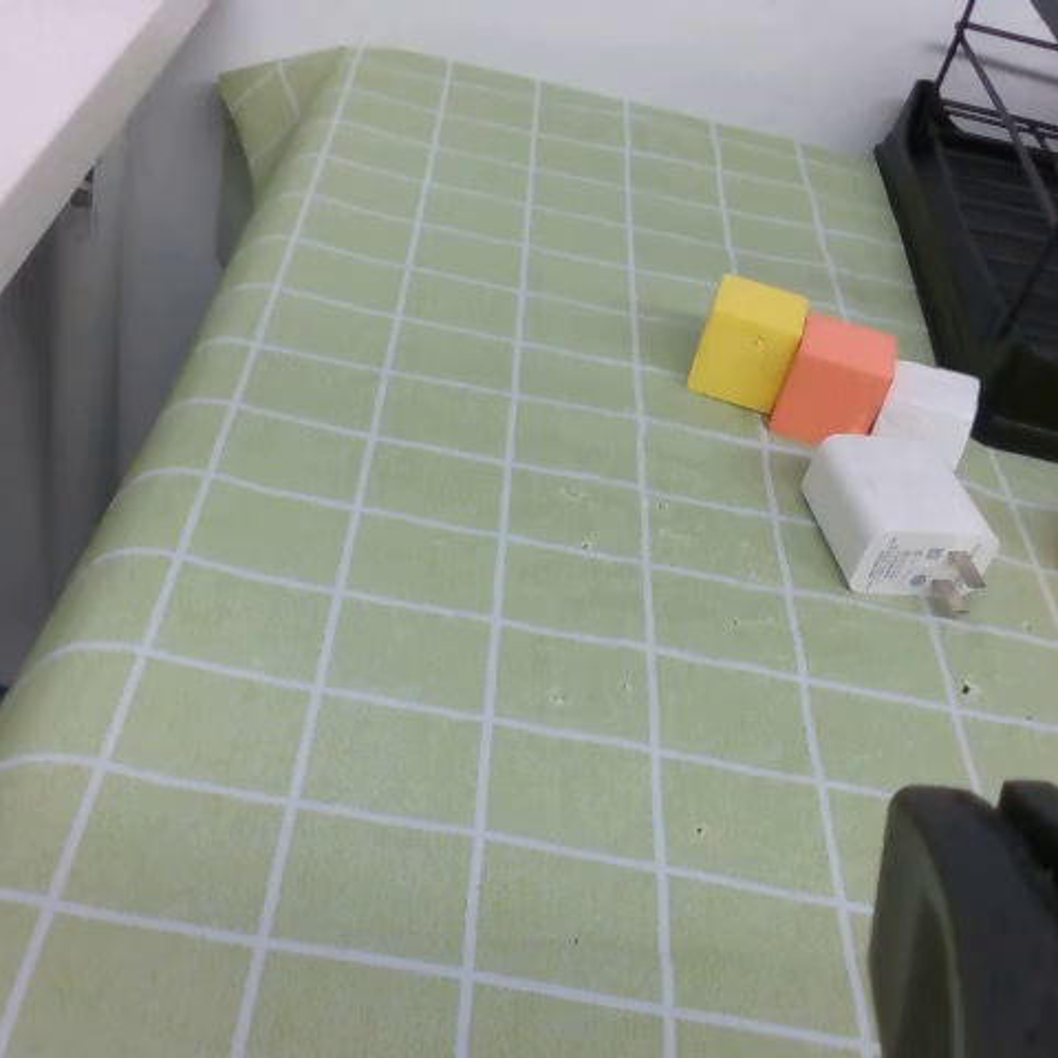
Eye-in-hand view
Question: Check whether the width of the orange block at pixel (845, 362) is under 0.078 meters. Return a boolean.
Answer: True

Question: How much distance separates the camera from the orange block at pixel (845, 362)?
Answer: About 49.5 centimeters.

